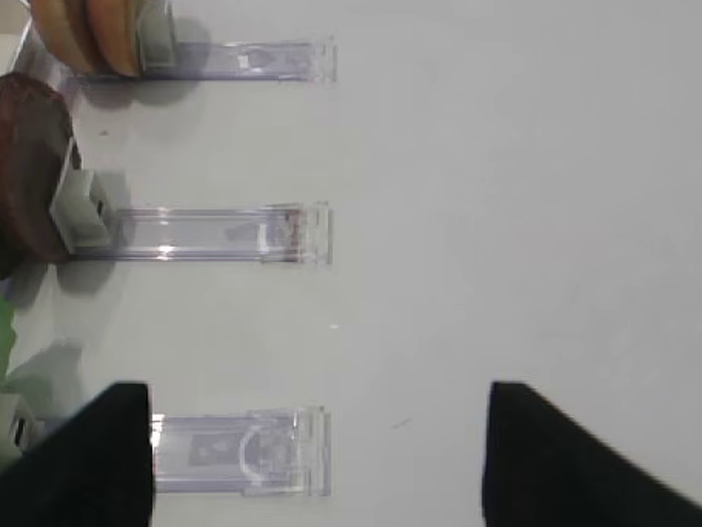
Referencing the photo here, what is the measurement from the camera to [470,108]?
455 millimetres

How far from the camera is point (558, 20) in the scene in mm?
513

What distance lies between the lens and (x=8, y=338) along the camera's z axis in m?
0.286

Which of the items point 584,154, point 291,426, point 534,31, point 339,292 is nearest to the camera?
point 291,426

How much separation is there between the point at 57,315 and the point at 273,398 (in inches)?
4.38

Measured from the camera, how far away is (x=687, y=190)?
423 mm

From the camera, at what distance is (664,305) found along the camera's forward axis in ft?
1.221

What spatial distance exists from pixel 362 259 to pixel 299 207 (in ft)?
0.161

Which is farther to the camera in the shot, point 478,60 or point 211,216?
point 478,60

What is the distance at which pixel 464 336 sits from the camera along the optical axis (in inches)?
13.85

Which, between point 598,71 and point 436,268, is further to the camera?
point 598,71

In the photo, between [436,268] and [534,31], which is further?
[534,31]

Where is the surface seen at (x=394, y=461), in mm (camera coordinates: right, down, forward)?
(18, 81, 309)

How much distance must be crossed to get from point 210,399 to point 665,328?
216 mm

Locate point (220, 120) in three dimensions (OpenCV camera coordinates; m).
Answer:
(-0.077, -0.084, 0.442)

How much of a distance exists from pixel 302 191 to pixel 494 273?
11.1cm

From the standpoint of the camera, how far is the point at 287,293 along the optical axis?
1.188 feet

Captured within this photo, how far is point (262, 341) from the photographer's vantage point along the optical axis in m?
0.344

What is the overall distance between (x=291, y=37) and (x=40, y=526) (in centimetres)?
45.2

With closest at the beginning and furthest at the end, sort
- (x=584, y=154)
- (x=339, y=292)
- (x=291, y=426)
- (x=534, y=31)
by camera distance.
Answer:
(x=291, y=426), (x=339, y=292), (x=584, y=154), (x=534, y=31)

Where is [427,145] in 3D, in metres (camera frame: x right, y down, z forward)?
(0.044, -0.068, 0.435)

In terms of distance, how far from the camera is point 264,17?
504 millimetres
